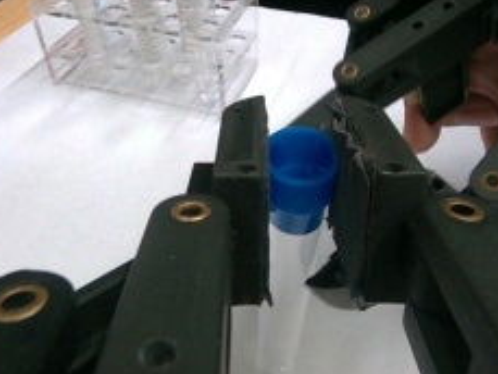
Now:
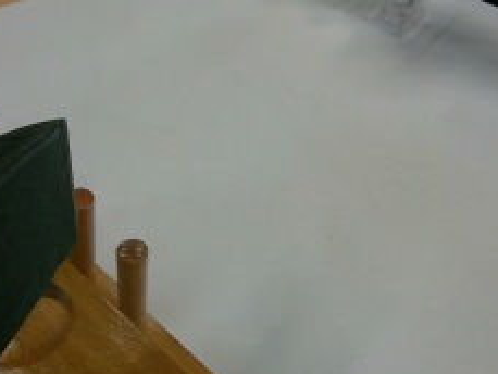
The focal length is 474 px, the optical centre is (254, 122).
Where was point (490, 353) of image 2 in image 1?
out of view
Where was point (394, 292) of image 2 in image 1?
out of view
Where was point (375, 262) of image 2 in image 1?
out of view
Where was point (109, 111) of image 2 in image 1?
out of view
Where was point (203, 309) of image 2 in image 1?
out of view
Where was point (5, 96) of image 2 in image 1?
out of view
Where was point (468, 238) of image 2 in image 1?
out of view
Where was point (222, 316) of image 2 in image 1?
out of view
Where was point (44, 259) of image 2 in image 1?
on the gripper
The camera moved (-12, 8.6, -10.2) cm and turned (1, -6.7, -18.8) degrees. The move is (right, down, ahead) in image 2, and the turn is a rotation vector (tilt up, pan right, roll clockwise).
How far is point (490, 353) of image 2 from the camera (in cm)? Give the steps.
Same point in image 1: out of view, so can't triangulate
Depth ≈ 22.7 cm
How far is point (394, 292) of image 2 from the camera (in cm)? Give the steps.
Same point in image 1: out of view, so can't triangulate
Depth ≈ 24.4 cm
